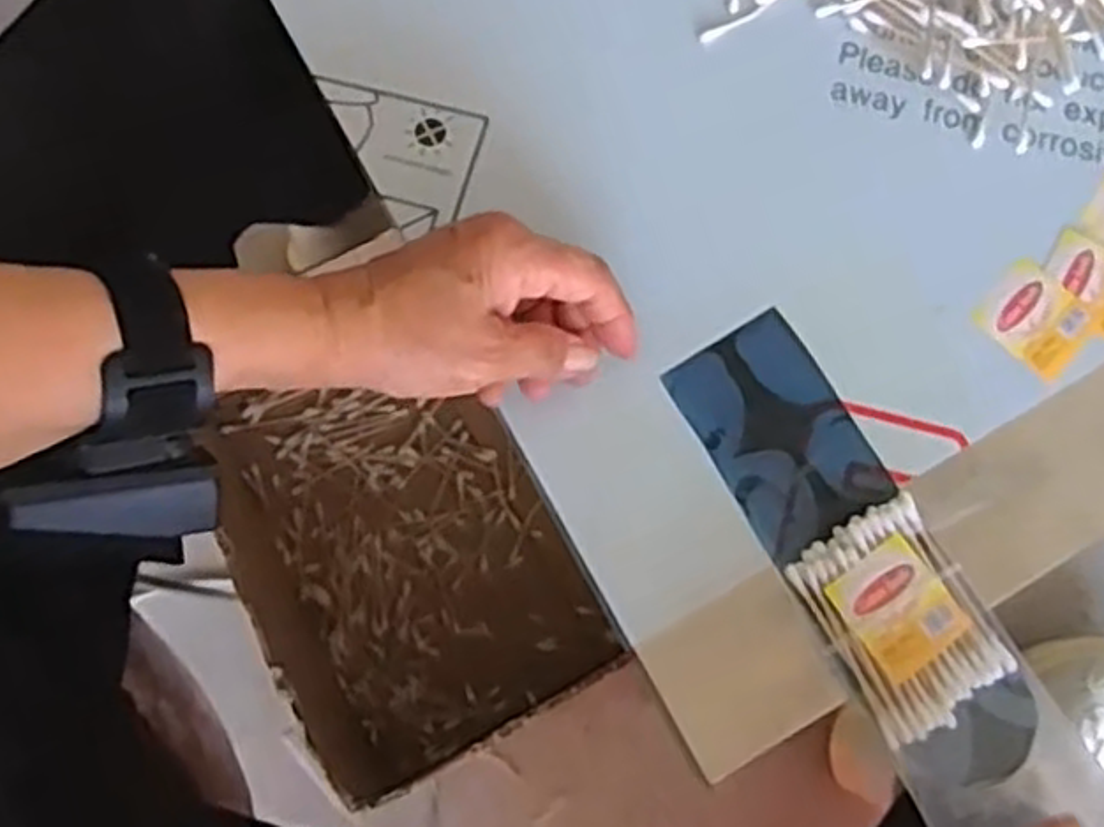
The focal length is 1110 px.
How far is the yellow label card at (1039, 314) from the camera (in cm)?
47.6
